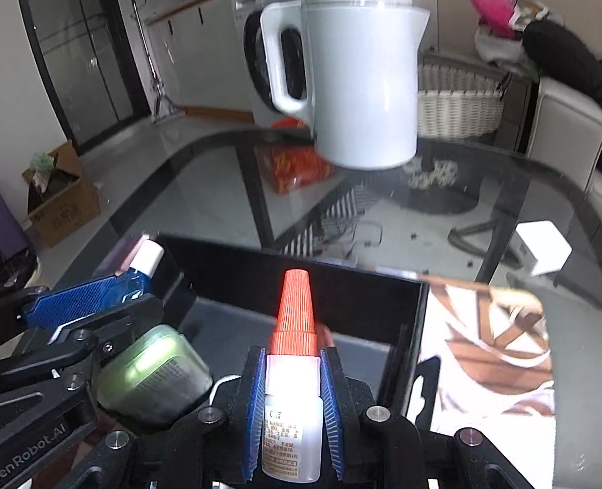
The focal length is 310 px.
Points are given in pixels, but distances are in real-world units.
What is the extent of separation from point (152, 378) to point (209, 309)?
0.11 metres

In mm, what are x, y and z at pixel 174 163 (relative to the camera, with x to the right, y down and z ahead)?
(-212, -143, 480)

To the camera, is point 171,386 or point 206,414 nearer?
point 206,414

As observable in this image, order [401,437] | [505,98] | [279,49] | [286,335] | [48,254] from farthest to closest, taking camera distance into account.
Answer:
[48,254], [505,98], [279,49], [286,335], [401,437]

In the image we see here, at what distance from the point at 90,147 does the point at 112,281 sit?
246.2 cm

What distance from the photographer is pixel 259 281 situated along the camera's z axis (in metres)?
0.19

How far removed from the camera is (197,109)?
2.04m

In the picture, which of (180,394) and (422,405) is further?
(422,405)

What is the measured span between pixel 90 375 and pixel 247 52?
148.2cm

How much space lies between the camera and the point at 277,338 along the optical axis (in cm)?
11.5

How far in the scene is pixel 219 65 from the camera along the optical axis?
1592 millimetres

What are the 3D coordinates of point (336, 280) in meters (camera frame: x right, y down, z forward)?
(0.019, 0.020, 0.166)

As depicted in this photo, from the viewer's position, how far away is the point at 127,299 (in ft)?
0.44

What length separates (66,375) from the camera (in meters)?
0.07

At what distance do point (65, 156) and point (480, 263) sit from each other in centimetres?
168.4

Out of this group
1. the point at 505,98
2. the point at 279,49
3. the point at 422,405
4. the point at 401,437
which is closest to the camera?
the point at 401,437

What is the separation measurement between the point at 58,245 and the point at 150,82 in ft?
5.05

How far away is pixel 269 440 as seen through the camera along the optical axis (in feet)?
0.31

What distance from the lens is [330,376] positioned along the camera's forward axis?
0.10 metres

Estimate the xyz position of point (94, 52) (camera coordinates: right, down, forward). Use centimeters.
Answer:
(-148.2, -149.2, 156.4)

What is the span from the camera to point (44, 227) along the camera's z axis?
1.05 meters

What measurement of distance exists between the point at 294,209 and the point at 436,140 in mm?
270

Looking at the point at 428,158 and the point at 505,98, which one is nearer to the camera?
the point at 428,158
